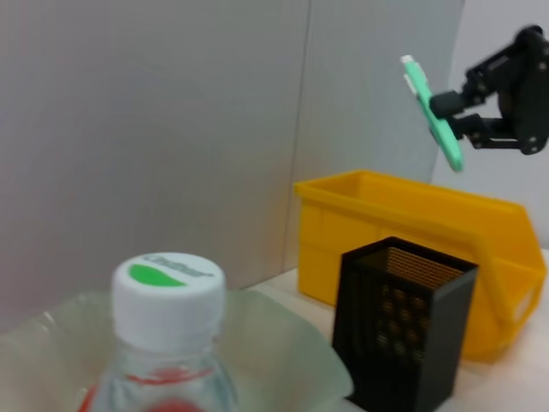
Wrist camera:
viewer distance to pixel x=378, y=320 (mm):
360
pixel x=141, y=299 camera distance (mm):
138
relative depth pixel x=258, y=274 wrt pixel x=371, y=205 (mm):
100
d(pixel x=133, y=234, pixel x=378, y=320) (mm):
203
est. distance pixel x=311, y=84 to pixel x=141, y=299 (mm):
457
